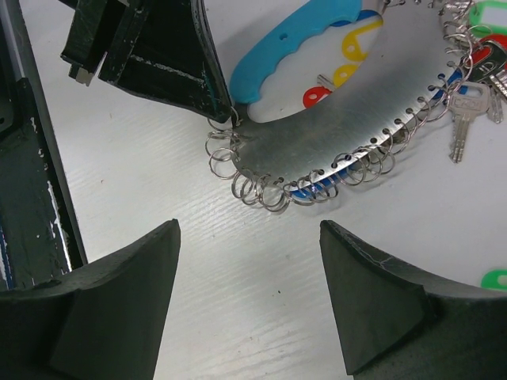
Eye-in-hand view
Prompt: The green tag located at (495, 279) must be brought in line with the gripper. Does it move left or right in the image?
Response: left

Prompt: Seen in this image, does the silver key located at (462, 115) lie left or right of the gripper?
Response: right

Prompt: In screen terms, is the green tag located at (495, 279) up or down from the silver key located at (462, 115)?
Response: down

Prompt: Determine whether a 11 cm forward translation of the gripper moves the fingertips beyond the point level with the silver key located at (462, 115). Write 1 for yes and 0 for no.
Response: 1

